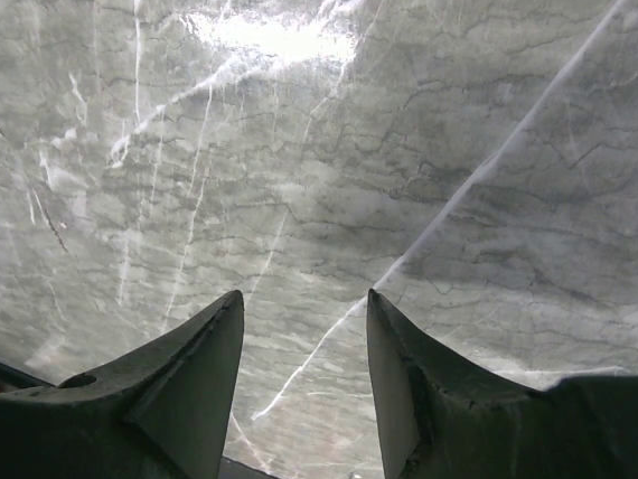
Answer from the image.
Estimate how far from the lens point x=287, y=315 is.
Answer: 20.0 cm
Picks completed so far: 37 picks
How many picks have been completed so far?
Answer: 37 picks have been completed so far.
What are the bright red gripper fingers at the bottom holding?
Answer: The fingers are black, and hold nothing.
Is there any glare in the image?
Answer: Yes, a bright reflection near the top.
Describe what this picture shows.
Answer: A pair of black gripper fingers is held open over a bare, glossy grey marble-patterned surface with white and dark veins.
